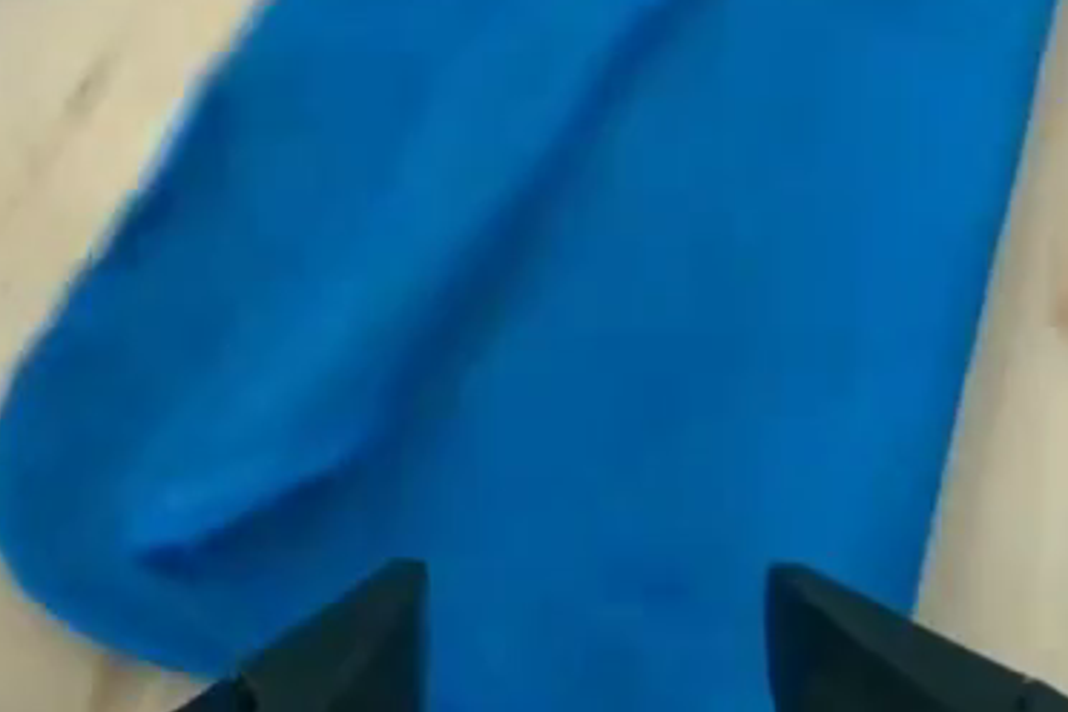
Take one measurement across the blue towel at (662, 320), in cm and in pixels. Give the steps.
Physical size: about 14.8 cm
Edges: (160, 171), (955, 407)
Apparent size = sqrt((955 - 160)^2 + (407 - 171)^2) = 829 px
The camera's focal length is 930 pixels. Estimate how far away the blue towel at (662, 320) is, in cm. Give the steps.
Depth = focal length * physical size / apparent size = 930 * 14.8 / 829 = 16.6 cm
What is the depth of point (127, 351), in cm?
14.3
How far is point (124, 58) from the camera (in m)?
0.16
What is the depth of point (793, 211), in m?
0.18
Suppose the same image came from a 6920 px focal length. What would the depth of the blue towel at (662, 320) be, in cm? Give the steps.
Depth = focal length * physical size / apparent size = 6920 * 14.8 / 829 = 123.5 cm
